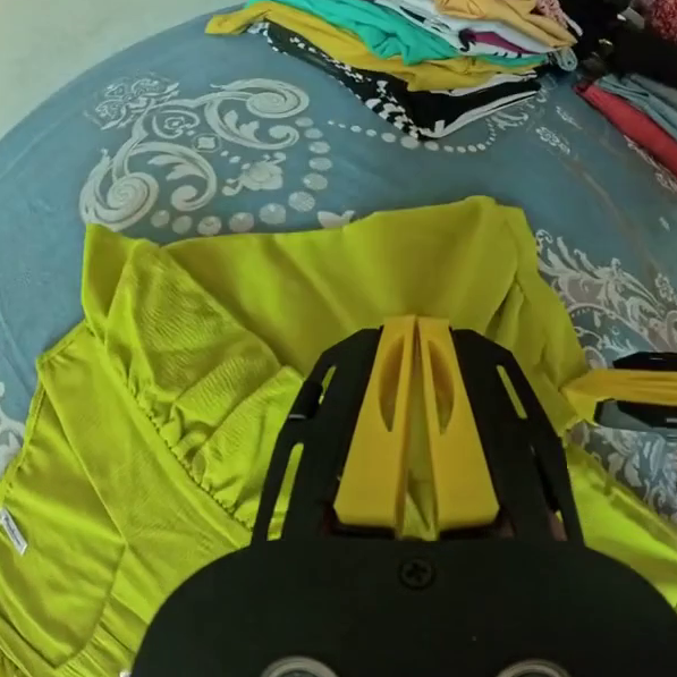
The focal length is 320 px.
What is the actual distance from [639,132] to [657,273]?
49.7cm

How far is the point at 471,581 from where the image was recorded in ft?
0.14

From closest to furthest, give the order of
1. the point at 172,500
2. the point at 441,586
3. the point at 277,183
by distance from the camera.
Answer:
1. the point at 441,586
2. the point at 172,500
3. the point at 277,183

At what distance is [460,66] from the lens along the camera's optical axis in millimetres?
279

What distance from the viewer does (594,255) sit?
1.052 ft

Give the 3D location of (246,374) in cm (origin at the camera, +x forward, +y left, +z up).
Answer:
(22.8, 6.7, -2.5)

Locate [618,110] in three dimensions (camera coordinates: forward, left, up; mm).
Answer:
(449, -646, 580)

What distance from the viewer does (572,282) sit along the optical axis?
0.992 ft

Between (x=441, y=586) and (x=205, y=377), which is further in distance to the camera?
(x=205, y=377)

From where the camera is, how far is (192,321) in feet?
0.77

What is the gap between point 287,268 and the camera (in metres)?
0.27

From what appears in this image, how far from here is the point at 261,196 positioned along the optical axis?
0.31 metres

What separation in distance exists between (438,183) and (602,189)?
0.33 meters

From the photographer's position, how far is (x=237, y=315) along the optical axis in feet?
0.82

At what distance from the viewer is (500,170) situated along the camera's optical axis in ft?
1.16

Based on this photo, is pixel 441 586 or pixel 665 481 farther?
pixel 665 481

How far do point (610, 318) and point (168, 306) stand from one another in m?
0.46

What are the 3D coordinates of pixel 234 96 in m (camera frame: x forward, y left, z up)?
(0.360, 0.162, 0.323)

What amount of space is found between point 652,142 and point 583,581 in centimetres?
99.0

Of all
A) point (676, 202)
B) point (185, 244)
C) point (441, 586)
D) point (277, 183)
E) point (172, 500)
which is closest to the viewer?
point (441, 586)

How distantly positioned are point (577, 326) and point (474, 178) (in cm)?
22.1

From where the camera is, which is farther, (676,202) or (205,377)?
(676,202)

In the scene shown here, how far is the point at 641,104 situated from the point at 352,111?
72.9 centimetres
